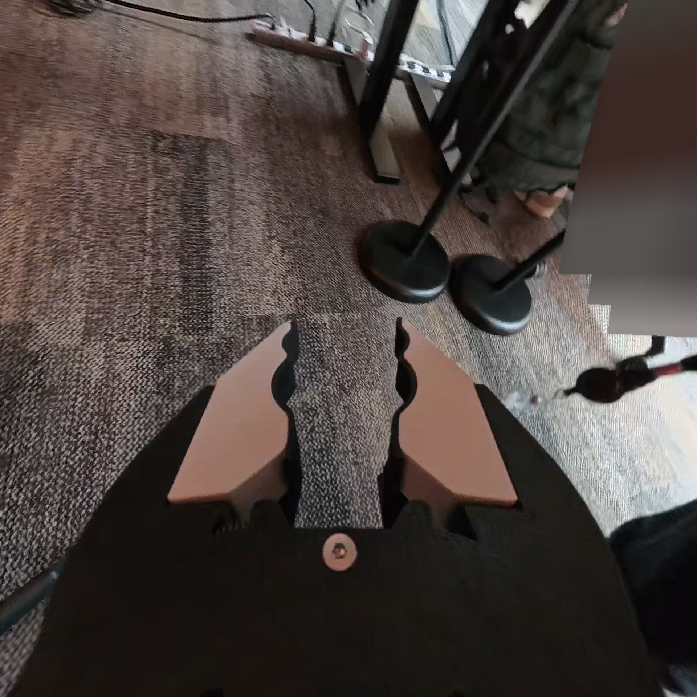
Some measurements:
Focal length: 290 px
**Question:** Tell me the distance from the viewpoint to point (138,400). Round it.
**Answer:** about 0.47 metres

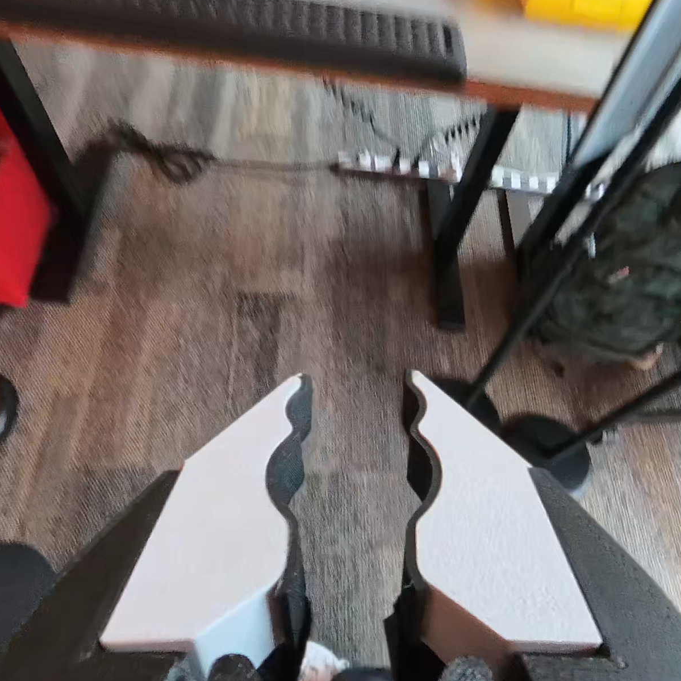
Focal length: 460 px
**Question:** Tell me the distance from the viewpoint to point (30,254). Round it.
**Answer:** about 1.23 metres

